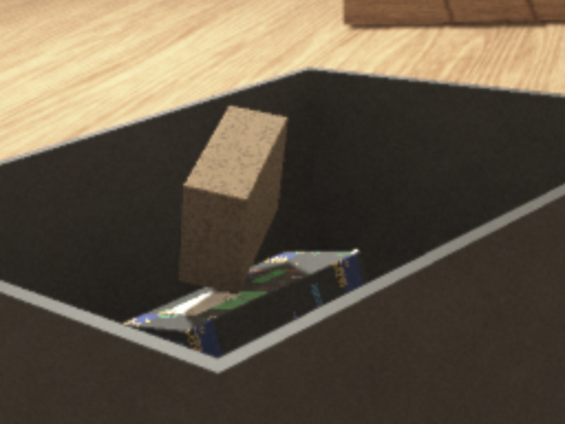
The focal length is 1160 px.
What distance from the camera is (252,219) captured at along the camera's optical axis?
0.624 meters

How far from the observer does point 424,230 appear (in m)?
0.823

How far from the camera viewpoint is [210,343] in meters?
0.595

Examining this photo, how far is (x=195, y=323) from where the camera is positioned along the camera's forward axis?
597 mm

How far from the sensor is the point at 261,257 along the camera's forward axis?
0.850m

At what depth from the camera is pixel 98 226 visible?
2.381ft

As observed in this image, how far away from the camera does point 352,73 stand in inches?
32.62

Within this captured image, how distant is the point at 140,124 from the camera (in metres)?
0.738

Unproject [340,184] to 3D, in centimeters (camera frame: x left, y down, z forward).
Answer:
(-4.2, -2.0, 86.3)

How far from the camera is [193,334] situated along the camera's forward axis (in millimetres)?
589
